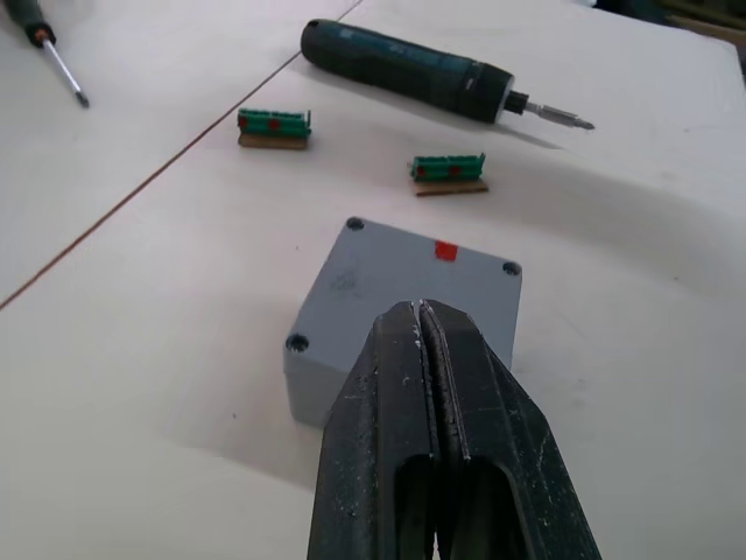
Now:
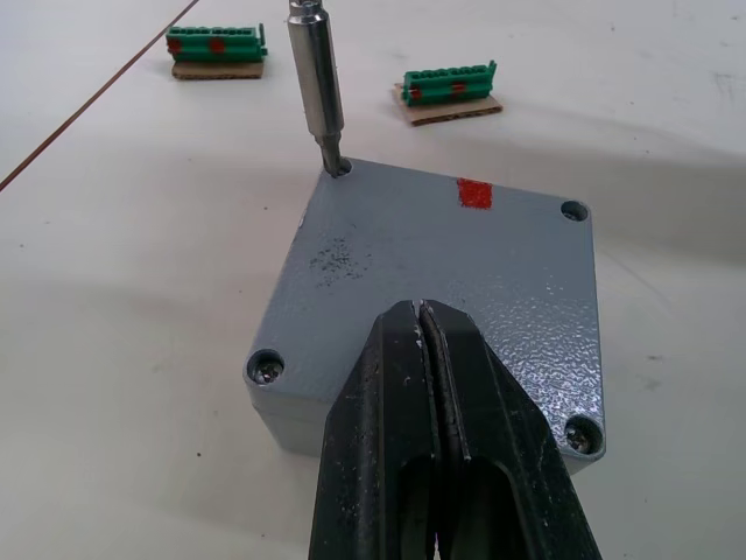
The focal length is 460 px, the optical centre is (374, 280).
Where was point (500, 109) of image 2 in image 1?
[486, 189]
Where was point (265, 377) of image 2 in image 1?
[295, 350]
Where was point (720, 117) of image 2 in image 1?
[665, 209]
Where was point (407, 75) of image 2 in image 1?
[415, 158]
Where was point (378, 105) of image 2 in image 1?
[392, 178]
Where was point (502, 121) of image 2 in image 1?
[487, 199]
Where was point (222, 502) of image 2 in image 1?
[250, 449]
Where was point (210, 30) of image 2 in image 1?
[270, 113]
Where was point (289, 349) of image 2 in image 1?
[313, 335]
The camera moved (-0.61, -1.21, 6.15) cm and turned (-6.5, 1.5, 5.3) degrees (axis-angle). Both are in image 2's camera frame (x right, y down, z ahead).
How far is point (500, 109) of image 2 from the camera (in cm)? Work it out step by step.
Same point in image 1: (486, 189)
Lens distortion: small
With the camera's turn undone = (486, 189) rotated by (6.5, -1.5, -5.3) degrees = (465, 124)
Shift in x = 465 - 500 = -35 px
Pixels from centre = 465 - 374 = 91 px
Depth = (focal length * move right - pixels from centre * move ahead) / shift = (460 * (-0.61) - 91 * 6.15) / (-35) = (-280.6 - 559.65) / (-35) = -840.25 / (-35) = 24.0 cm
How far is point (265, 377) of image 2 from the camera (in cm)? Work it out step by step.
Same point in image 1: (295, 350)
Lens distortion: small
With the camera's turn undone = (295, 350) rotated by (6.5, -1.5, -5.3) degrees = (288, 305)
Shift in y = 305 - 377 = -72 px
Pixels from centre = 305 - 280 = 25 px
Depth = (focal length * move down - pixels from centre * move ahead) / shift = (460 * (-1.21) - 25 * 6.15) / (-72) = (-556.6 - 153.75) / (-72) = -710.35 / (-72) = 9.9 cm
